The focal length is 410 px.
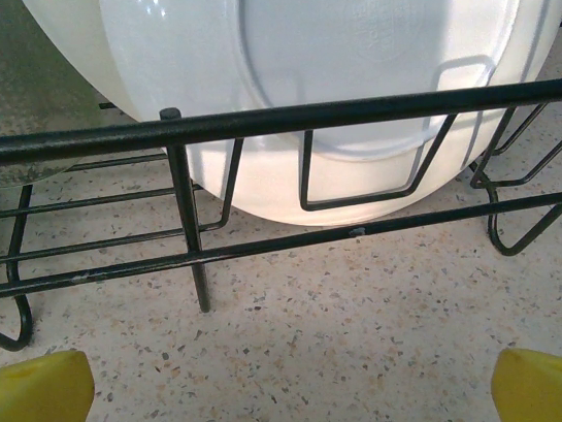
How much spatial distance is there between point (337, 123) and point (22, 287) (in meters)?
0.10

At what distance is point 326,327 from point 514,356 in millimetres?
97

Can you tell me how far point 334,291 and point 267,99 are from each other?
3.59 inches

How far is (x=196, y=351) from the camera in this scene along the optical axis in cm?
16.6

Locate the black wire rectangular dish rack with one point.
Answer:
[366, 109]

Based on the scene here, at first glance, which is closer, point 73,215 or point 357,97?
point 357,97

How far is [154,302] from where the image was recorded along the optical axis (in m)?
0.18

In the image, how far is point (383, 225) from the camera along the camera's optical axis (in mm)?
129

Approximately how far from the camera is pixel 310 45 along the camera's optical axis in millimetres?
148

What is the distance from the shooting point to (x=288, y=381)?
15.9cm

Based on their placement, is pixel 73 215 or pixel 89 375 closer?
pixel 89 375

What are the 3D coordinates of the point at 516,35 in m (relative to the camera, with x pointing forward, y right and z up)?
(0.167, 0.098, 0.073)

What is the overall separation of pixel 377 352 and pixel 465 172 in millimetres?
133

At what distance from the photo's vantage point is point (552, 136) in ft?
0.89

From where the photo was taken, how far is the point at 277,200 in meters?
0.19

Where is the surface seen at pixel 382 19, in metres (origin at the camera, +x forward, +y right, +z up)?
(0.149, 0.037, 0.071)

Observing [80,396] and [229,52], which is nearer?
[80,396]

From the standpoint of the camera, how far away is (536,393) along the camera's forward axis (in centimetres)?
7.7
